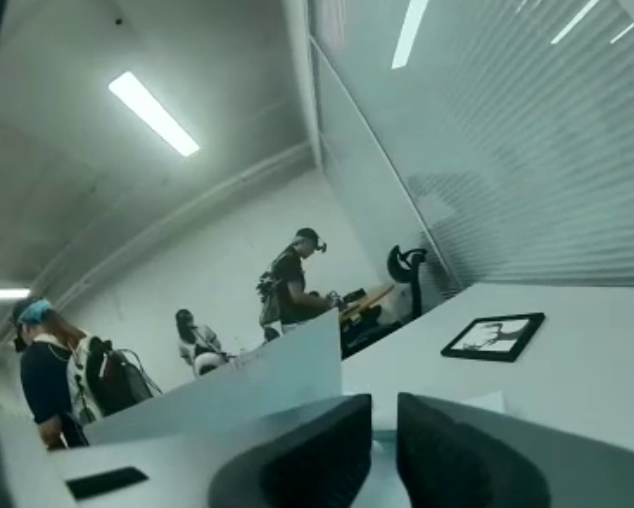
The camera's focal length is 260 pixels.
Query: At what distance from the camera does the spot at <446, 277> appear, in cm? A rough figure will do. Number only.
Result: 118
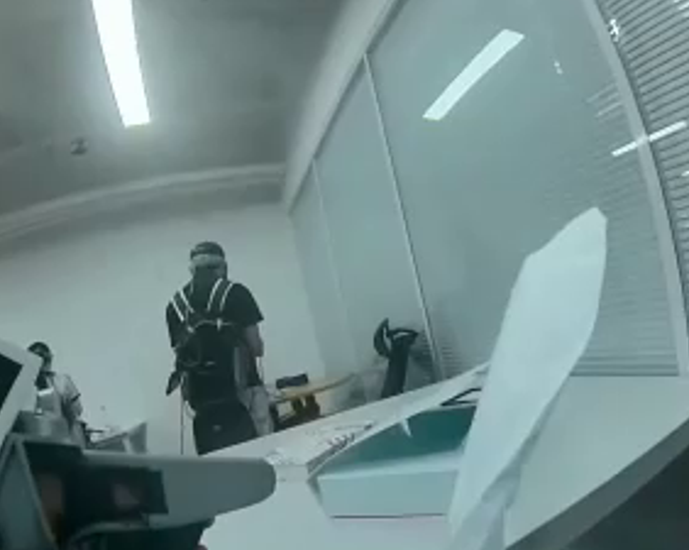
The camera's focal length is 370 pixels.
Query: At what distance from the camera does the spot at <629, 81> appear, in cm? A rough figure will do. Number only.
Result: 68
